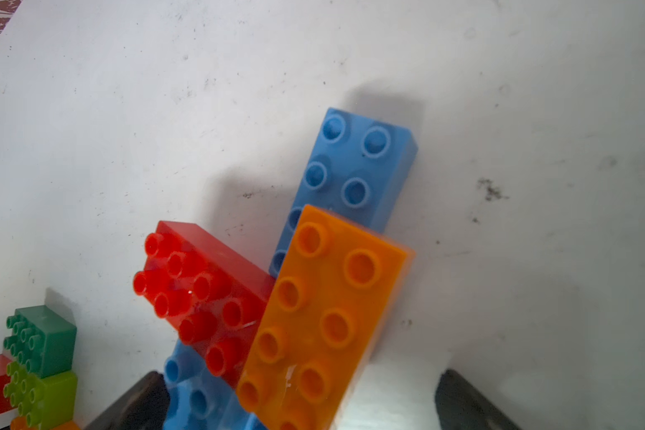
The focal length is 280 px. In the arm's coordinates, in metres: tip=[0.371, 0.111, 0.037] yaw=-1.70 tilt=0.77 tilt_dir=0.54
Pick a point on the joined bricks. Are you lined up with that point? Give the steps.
Joined bricks: pixel (319, 326)
Spot straight below the gripper: (303, 386)
Error right in the picture ≈ 0.013 m
Error up in the picture ≈ 0.022 m
Picture right, in the arm's axes = (cos(yaw), sin(yaw)) = (cos(-1.70), sin(-1.70)) = (-0.129, -0.992)
Picture up, in the arm's axes = (-sin(yaw), cos(yaw)) = (0.992, -0.129)
Move = error right × picture right + error up × picture up = 0.013 × (-0.129, -0.992) + 0.022 × (0.992, -0.129) = (0.020, -0.016) m
New position = tip + move = (0.371, 0.111) + (0.020, -0.016) = (0.391, 0.095) m
Length of the move = √(0.020² + (-0.016)²) = 0.026 m
Lined up (within 0.02 m)? 0.026 ≥ 0.02, so no
